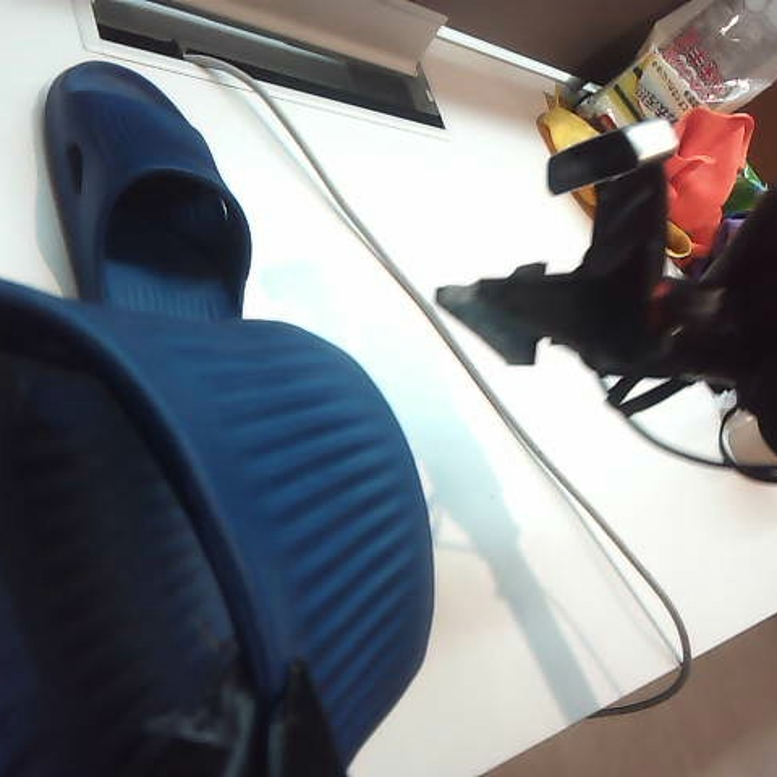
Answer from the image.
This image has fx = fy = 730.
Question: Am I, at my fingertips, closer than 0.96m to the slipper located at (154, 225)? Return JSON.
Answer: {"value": true}

